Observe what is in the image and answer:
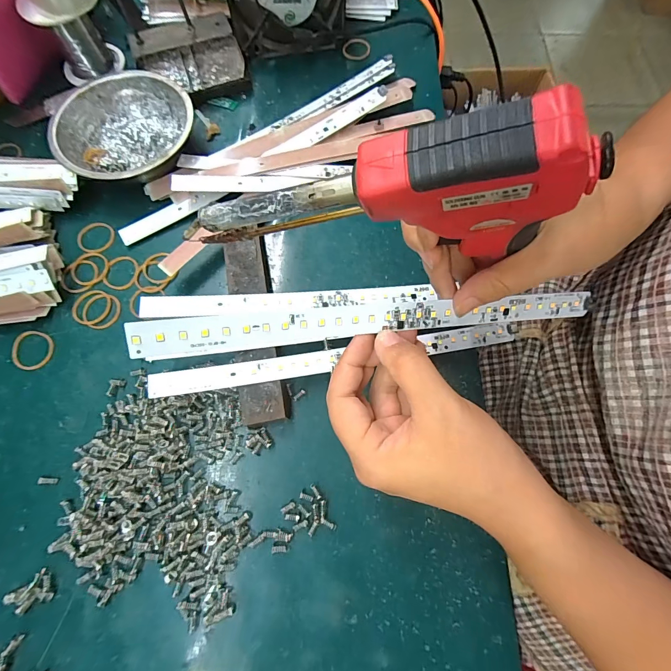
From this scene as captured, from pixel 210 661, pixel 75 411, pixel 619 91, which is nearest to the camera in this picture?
pixel 210 661

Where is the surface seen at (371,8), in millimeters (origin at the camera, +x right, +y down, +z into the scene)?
(42, -388, 415)

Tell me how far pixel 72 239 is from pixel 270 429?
260 millimetres

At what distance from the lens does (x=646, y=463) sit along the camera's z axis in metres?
0.198

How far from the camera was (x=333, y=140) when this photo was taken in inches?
13.40

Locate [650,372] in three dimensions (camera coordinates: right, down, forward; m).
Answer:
(0.185, 0.021, 0.205)

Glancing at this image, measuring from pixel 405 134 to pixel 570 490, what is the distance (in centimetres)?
28.0

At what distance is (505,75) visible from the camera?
0.920 meters

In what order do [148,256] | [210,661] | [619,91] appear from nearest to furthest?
[210,661] < [148,256] < [619,91]

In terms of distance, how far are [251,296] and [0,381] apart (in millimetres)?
215

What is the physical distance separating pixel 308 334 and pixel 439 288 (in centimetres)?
8.8

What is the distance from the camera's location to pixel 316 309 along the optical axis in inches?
11.28

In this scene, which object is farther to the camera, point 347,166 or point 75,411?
point 347,166

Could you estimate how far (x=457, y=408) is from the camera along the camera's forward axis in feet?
0.565

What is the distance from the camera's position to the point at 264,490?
10.22 inches

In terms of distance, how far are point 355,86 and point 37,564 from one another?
0.493m

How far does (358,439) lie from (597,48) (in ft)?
6.735

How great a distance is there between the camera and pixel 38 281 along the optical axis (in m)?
0.285

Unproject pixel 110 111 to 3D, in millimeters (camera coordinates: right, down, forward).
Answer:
(-231, -229, 358)

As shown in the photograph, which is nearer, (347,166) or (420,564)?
(420,564)

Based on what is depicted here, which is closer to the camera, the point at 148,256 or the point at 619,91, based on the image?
the point at 148,256

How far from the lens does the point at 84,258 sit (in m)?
0.320

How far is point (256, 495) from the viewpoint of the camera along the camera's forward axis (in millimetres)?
258
